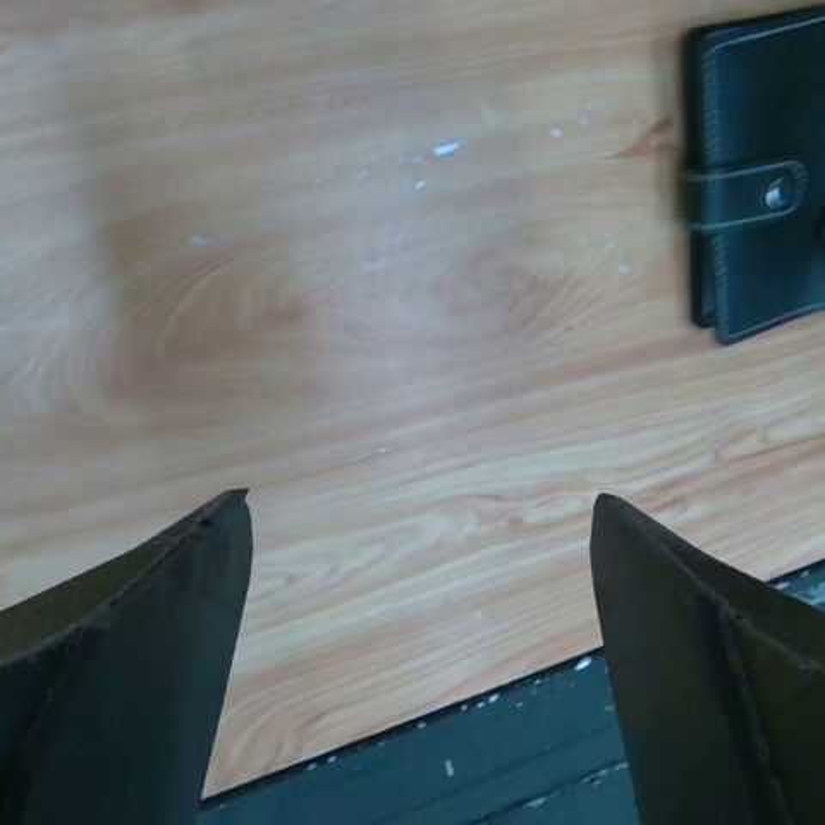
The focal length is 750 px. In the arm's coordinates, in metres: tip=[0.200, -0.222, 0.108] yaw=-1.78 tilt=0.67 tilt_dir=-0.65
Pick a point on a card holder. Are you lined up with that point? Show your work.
Card holder: pixel (779, 69)
Spot straight below the gripper: (319, 387)
Gap right in the image ≈ 0.153 m
Gap up in the image ≈ 0.103 m
Image right, in the arm's axes = (cos(yaw), sin(yaw)) = (cos(-1.78), sin(-1.78)) = (-0.208, -0.978)
Image up, in the arm's axes = (-sin(yaw), cos(yaw)) = (0.978, -0.208)
Move = gap right × image right + gap up × image up = 0.153 × (-0.208, -0.978) + 0.103 × (0.978, -0.208) = (0.069, -0.171) m
Target = tip + move = (0.200, -0.222) + (0.069, -0.171) = (0.269, -0.393) m
Distance to move = √(0.069² + (-0.171)²) = 0.184 m
Lined up (within 0.02 m)? 0.184 ≥ 0.02, so no
